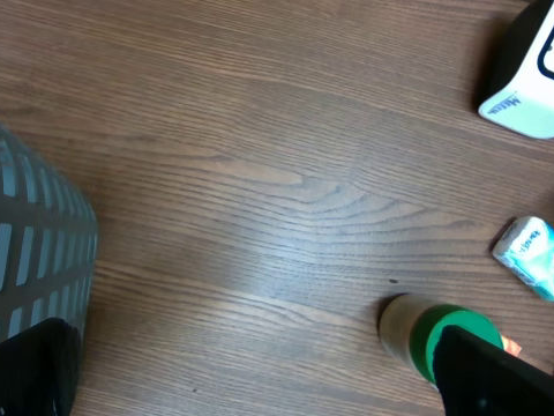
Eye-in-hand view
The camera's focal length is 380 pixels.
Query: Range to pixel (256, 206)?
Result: About 14.3 inches.
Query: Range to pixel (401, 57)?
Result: About 15.9 inches.
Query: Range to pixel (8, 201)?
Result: About 5.7 inches.
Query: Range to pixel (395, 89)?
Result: About 15.7 inches.
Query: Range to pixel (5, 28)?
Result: About 13.3 inches.
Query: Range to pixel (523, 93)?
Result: About 14.1 inches.
